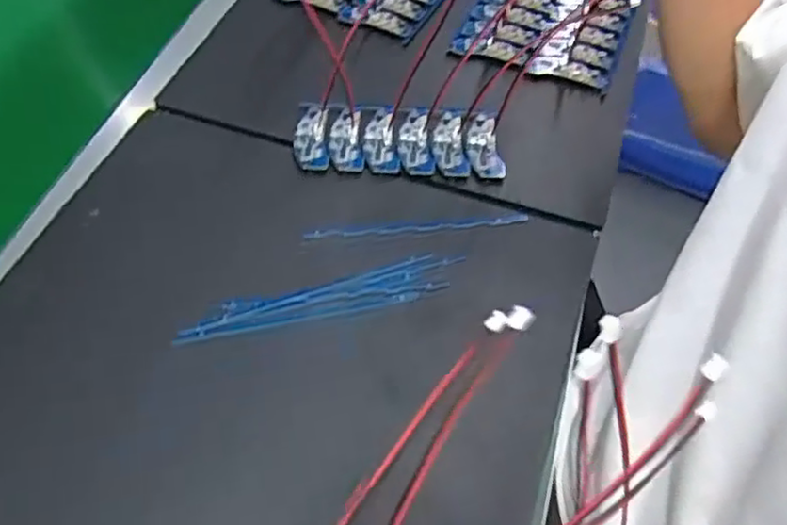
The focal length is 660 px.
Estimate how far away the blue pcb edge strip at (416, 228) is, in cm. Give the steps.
Opposite edges: (303, 238), (528, 218)
True size ≈ 16.0 cm
Size in pixels = sqrt((528 - 303)^2 + (238 - 218)^2) = 226 px
Distance from the camera = focal length * true size / size in pixels = 660 * 16.0 / 226 = 46.7 cm
